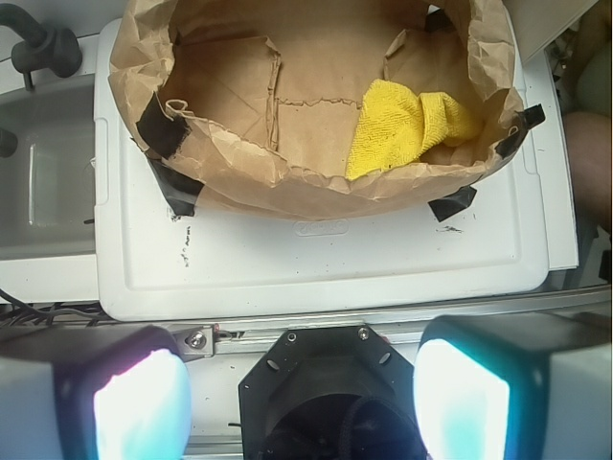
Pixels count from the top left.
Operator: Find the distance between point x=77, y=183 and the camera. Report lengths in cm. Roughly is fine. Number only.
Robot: 32
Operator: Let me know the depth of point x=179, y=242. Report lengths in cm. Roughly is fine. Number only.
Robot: 29
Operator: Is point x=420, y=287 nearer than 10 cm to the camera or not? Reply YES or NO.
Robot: NO
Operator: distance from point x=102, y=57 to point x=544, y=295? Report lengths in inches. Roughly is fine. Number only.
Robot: 19
